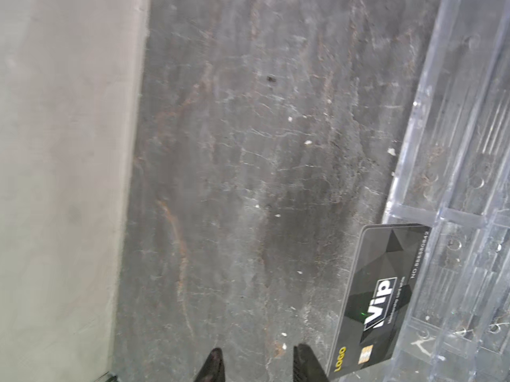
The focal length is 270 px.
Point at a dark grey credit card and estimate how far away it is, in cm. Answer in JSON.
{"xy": [389, 259], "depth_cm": 13.8}
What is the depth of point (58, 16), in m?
0.262
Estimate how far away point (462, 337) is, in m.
0.212
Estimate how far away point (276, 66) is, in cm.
24.3
